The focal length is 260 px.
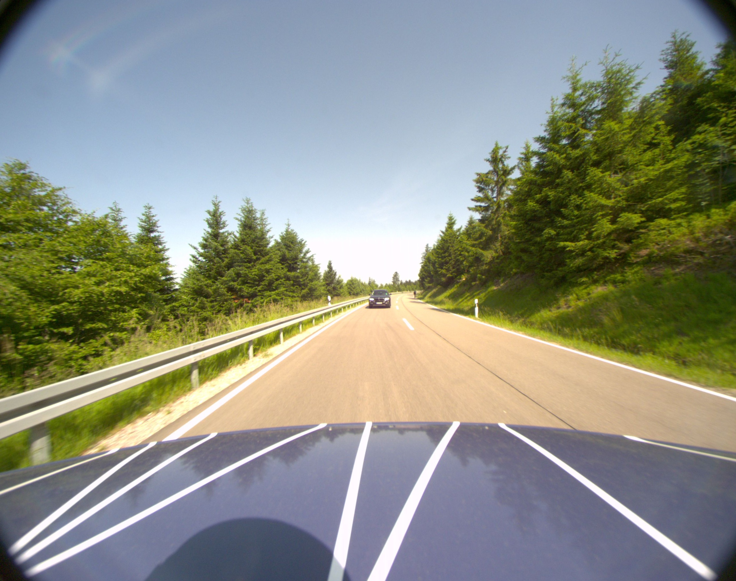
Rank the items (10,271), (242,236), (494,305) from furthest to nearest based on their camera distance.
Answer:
(242,236) → (494,305) → (10,271)

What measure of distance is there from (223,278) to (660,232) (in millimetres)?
24260

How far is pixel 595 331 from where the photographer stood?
8.71 metres

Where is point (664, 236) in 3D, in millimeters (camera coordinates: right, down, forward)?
(10870, -2094, 9537)

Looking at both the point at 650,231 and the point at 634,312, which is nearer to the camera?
the point at 634,312

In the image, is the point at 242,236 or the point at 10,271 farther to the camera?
the point at 242,236

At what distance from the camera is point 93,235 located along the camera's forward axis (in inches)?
351

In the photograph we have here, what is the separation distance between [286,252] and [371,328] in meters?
16.0

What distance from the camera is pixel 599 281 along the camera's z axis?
10750mm

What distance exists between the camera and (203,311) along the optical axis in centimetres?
1866

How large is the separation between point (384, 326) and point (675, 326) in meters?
9.12

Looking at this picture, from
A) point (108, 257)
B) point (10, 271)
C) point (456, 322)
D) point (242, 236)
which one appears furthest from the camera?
point (242, 236)

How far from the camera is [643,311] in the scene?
7829mm

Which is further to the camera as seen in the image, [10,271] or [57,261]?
[57,261]

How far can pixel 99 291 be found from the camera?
7531mm

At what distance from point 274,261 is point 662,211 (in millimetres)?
22681

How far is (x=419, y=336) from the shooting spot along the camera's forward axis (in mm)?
9223

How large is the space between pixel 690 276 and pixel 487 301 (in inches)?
452

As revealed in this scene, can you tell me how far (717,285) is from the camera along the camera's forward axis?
690cm

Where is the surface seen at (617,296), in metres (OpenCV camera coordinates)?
(8.84, 0.10, 9.20)

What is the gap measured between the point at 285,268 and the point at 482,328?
19394 millimetres

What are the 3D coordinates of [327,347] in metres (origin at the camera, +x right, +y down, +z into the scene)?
(-1.25, 1.63, 7.75)

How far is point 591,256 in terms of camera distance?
10754 mm
